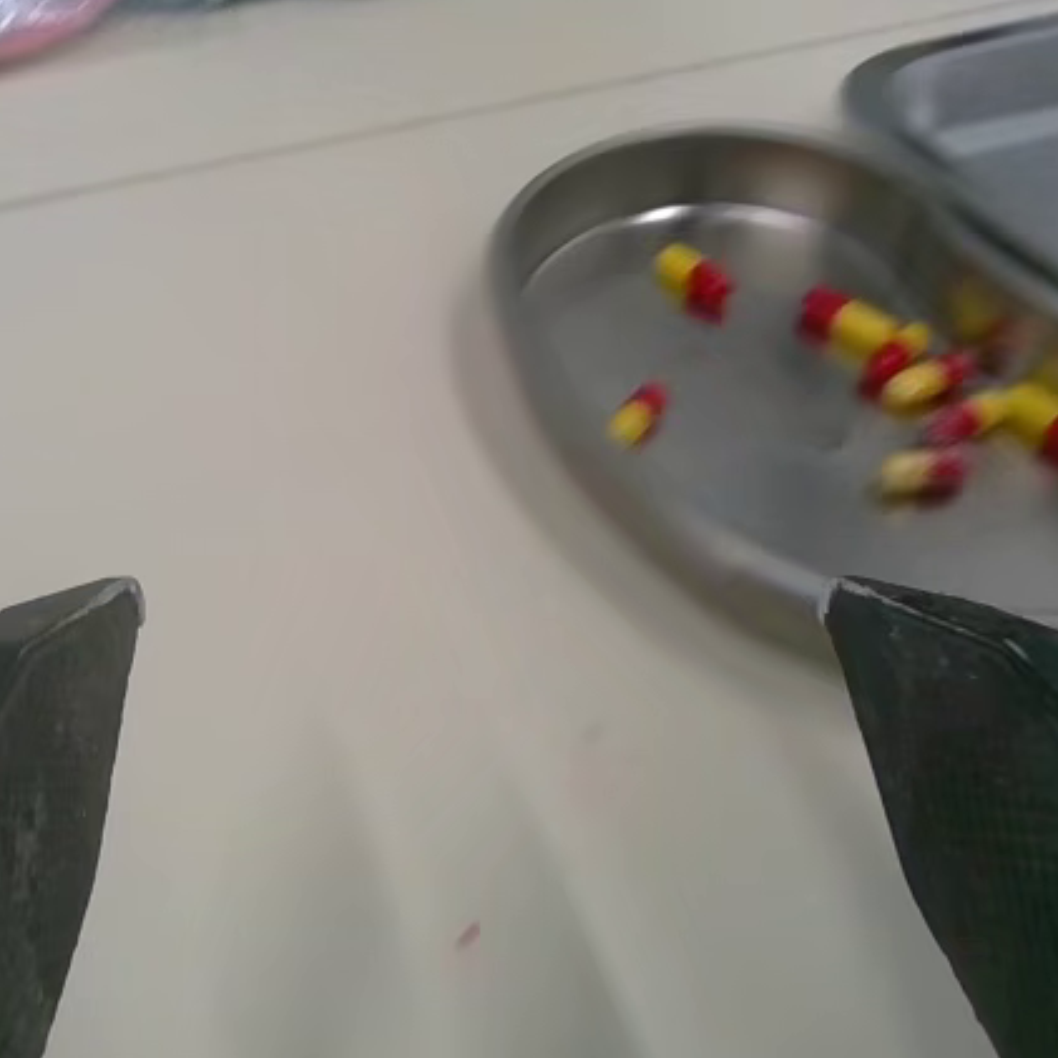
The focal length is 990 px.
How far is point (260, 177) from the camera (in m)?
0.30
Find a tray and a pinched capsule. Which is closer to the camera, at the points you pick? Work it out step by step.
Tray: at (747, 496), depth ≈ 19.6 cm
Pinched capsule: at (687, 275), depth ≈ 23.6 cm
Depths: 19.6 < 23.6
Closer: tray
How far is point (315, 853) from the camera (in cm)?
14.5
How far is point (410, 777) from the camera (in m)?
0.15
